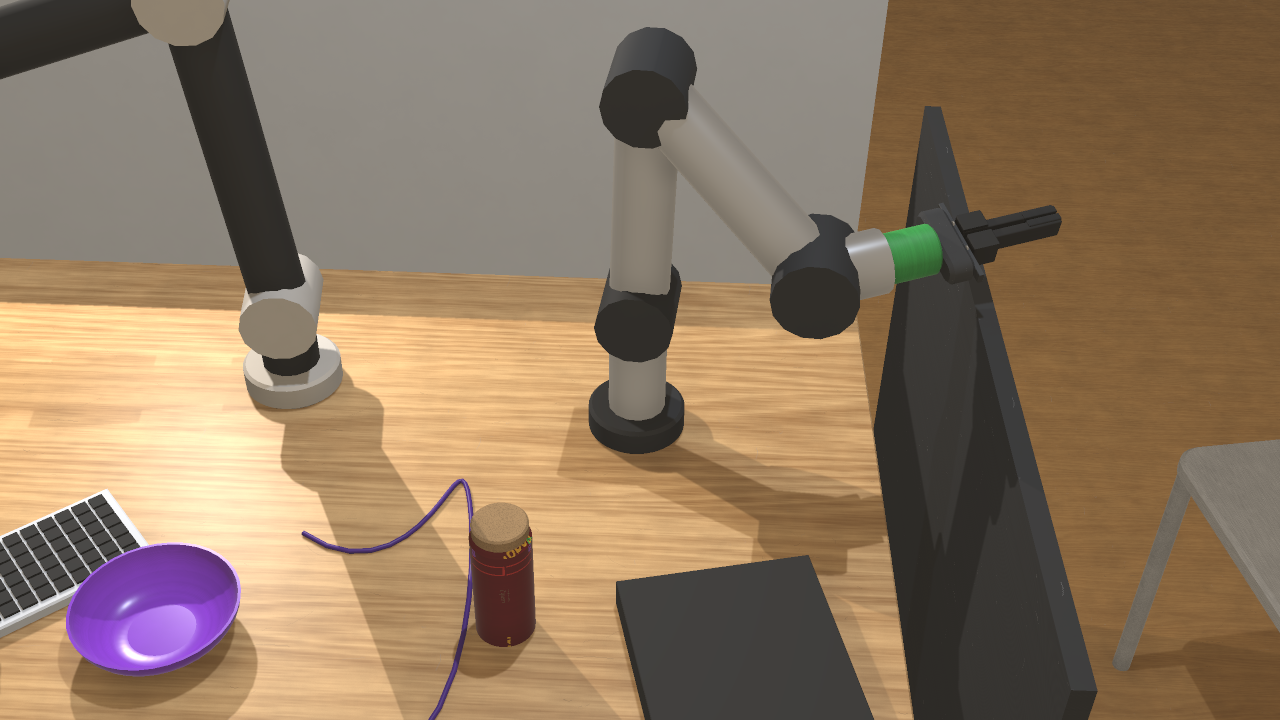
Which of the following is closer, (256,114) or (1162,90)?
(256,114)

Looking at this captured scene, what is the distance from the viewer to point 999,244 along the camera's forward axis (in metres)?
1.434

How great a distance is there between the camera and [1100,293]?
3.179 metres

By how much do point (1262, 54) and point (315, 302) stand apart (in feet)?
11.045

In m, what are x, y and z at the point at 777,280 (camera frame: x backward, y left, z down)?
(-1.382, -0.133, -0.077)

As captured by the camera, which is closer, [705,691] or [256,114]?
[705,691]

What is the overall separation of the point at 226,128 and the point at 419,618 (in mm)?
555

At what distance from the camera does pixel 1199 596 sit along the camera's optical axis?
2.478 metres

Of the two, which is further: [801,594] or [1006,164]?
[1006,164]

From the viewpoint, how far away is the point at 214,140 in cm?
152.1

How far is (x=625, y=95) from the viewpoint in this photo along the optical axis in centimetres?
139.4

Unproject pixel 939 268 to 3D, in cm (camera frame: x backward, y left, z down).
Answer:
(-143.1, -30.0, -9.2)

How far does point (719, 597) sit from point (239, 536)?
53.3 centimetres

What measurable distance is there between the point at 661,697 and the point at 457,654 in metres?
0.218

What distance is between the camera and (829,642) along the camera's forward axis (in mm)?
1417

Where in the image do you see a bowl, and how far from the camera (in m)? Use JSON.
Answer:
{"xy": [154, 609], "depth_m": 1.475}

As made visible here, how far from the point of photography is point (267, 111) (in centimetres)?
191.8

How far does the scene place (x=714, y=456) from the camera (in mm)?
1678
